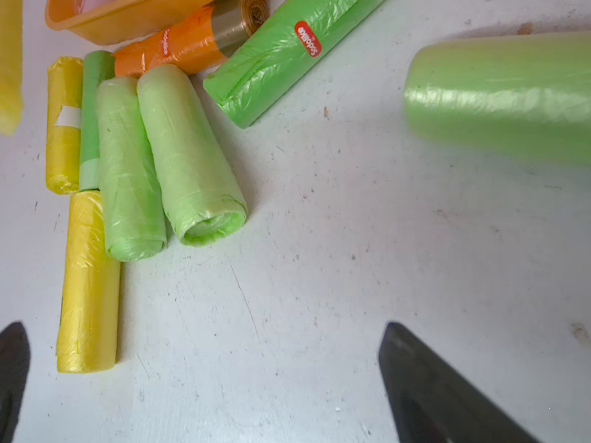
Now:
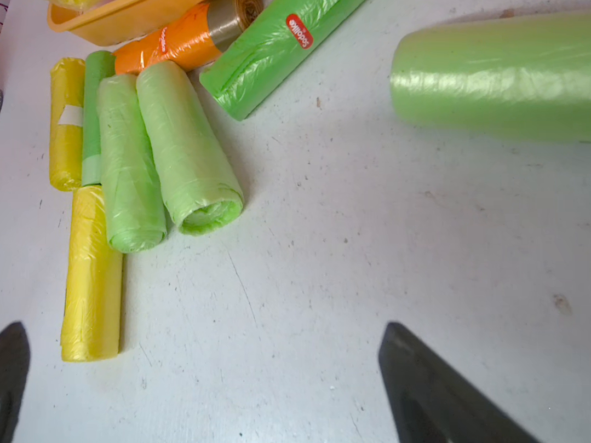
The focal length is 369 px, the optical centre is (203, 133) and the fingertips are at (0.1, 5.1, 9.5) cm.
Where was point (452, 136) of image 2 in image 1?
[466, 154]
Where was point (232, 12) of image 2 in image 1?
[238, 16]
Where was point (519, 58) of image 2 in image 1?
[543, 78]
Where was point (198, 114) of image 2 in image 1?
[201, 120]
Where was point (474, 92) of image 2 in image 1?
[494, 112]
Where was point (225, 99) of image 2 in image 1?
[230, 107]
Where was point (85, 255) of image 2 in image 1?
[82, 263]
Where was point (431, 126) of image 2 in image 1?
[445, 142]
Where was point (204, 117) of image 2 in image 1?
[206, 124]
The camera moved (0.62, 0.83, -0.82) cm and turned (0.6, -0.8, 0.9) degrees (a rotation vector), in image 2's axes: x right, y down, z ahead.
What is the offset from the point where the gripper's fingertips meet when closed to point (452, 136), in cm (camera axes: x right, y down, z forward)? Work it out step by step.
Same point in image 1: (466, 154)
Lens distortion: small
Corrected for the turn = (466, 154) rotated by (-0.6, 0.8, -0.9) degrees = (474, 154)
Parallax in x = 474 − 452 = 22 px
Pixels from centre = 474 − 203 = 271 px
Depth = (focal length × move right − pixels from centre × move ahead) ÷ parallax = (369 × 0.62 − 271 × (-0.82)) ÷ 22 = (228.78 − (-222.22)) ÷ 22 = 451 ÷ 22 = 20.5 cm
Right of the camera = (x − centre x) × depth ÷ focal length = (452 − 203) × 20.5 ÷ 369 = 13.8 cm
Down from the camera = (y − centre y) × depth ÷ focal length = (136 − 133) × 20.5 ÷ 369 = 0.2 cm
From the fingertips = (right, down, depth) − fingertips = (13.8, 0.2, 20.5) − (0.1, 5.1, 9.5) = (13.7, -4.9, 11.0) cm
Between the fingers? no
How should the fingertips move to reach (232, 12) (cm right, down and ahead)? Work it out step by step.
Same point in image 1: (238, 16)
Lens distortion: small
Corrected for the turn = (238, 16) rotated by (-0.6, 0.8, -0.9) degrees = (241, 20)
Parallax in x = 241 − 232 = 9 px, too small to triangulate
Depth ≈ 28.6 cm
Right of the camera ≈ 2.2 cm
Down from the camera ≈ -8.8 cm
From the fingertips = (right, down, depth) − fingertips = (2.2, -8.8, 28.6) − (0.1, 5.1, 9.5) = (2.1, -13.9, 19.1) cm
Between the fingers? no
